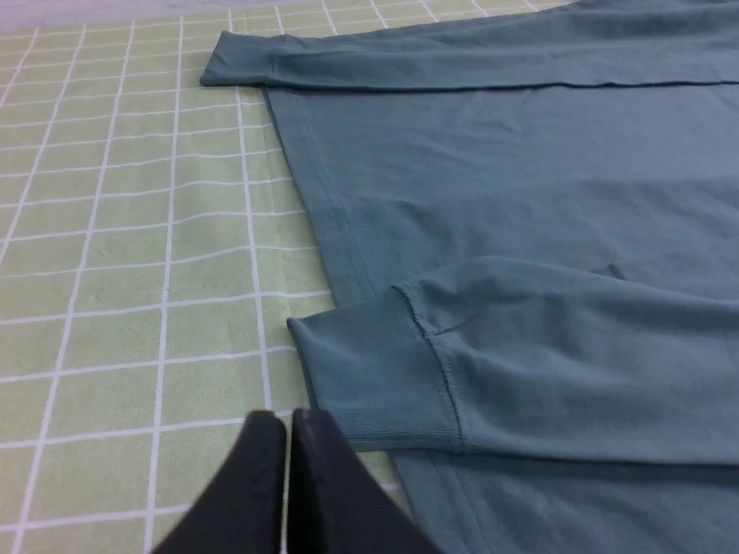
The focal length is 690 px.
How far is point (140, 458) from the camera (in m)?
0.28
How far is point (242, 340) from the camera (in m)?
0.33
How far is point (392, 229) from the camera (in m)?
0.39
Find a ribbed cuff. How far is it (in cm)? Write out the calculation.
Position in the image: (374, 375)
Endpoints: (315, 404), (440, 365)
Apparent span = sqrt((440 - 315)^2 + (404 - 365)^2) = 131 px
True span: about 5.7 cm
Depth = focal length * true span / apparent span = 690 * 5.7 / 131 = 30.0 cm
